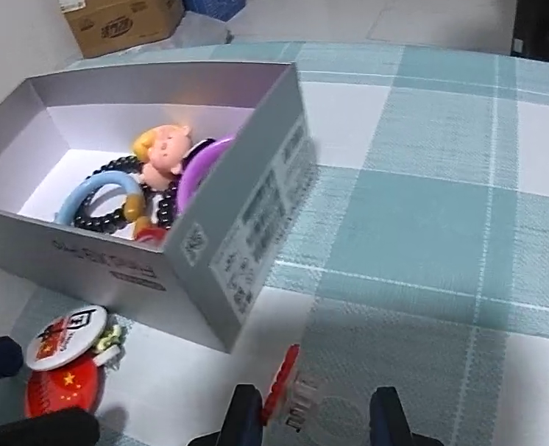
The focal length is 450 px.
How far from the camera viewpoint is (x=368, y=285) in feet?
0.554

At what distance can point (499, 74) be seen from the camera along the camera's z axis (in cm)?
24.2

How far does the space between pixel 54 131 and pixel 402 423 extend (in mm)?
269

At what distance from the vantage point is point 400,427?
91 mm

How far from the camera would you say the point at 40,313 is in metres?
0.198

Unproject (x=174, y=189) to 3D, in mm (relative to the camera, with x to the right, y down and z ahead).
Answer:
(-49, -17, 217)

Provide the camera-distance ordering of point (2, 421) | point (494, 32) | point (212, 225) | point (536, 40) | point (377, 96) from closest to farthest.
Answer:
point (212, 225), point (2, 421), point (377, 96), point (536, 40), point (494, 32)

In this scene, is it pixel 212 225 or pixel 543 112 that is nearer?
pixel 212 225

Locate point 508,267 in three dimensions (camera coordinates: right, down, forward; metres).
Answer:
(0.090, 0.015, 0.158)

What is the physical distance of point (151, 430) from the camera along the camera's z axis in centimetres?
14.8

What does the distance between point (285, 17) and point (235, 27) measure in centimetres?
15.4

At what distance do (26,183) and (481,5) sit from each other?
4.501ft

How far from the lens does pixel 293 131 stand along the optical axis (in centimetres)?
17.8

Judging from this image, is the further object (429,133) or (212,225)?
(429,133)

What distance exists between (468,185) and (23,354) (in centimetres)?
22.0

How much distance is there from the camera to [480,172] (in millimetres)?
193

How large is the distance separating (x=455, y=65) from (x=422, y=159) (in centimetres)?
9.4

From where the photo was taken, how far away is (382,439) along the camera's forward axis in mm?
90

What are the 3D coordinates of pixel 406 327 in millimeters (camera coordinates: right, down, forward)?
(47, 37, 153)

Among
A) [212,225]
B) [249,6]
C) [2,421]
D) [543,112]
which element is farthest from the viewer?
[249,6]

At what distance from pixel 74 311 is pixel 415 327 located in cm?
14.6

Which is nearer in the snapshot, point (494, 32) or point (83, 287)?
point (83, 287)

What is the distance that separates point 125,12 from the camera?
100.3cm
